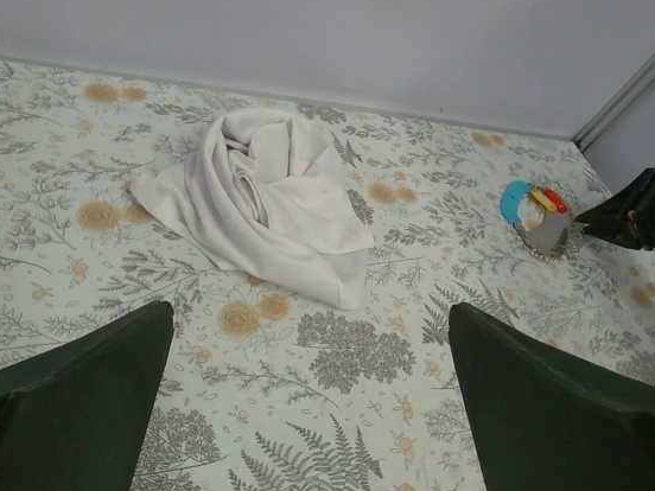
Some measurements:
| tool tip to the white cloth at column 258, row 197 along axis | 260 millimeters |
| the white cloth at column 258, row 197 side relative to gripper (left/right) | left |
